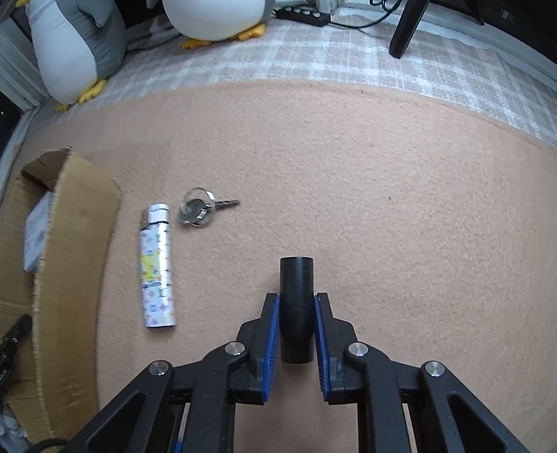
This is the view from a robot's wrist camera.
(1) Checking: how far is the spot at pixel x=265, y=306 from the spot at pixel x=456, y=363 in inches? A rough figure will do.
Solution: Looks like 5in.
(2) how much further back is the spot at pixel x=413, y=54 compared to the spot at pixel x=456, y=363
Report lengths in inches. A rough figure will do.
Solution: That's about 3in.
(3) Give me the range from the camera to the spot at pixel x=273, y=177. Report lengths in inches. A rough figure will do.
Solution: Estimated at 6in.
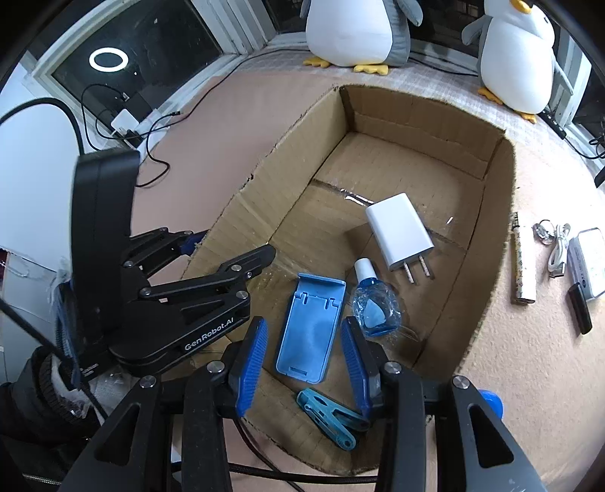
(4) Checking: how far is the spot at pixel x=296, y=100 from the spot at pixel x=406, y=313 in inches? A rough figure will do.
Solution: Looks like 12in.
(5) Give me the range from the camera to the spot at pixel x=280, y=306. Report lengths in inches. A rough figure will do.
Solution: Estimated at 7in.
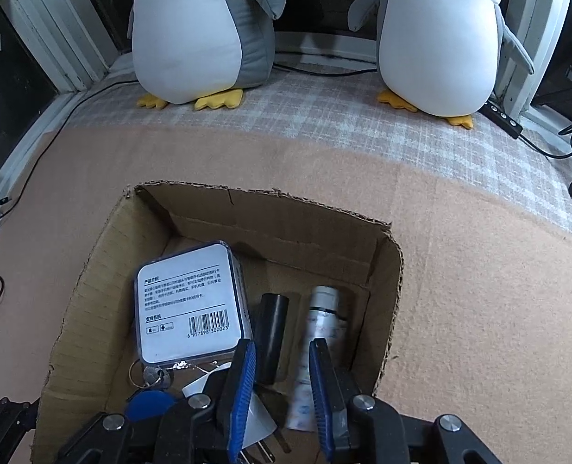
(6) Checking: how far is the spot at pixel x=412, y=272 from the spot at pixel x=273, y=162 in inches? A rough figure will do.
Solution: Looks like 6in.
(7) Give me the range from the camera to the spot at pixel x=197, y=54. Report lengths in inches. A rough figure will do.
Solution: Estimated at 10in.
